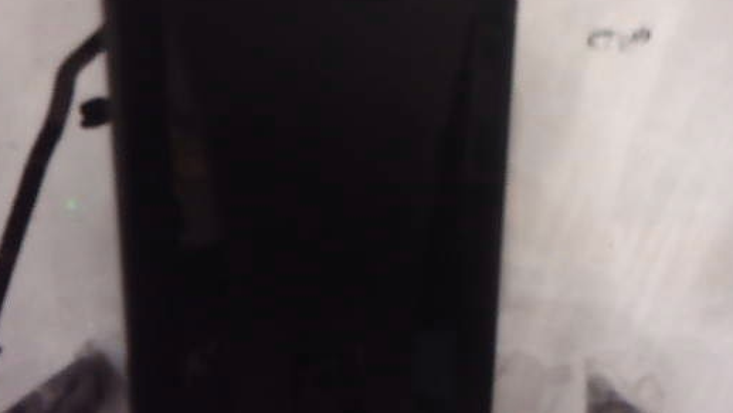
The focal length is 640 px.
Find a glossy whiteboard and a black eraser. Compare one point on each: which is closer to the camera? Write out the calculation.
Glossy whiteboard: at (671, 210), depth ≈ 12.2 cm
Black eraser: at (311, 199), depth ≈ 9.8 cm
Compare the depths: 9.8 < 12.2
Closer to the camera: black eraser
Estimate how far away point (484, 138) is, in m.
0.105
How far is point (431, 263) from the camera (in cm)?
10.7
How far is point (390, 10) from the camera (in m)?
0.096
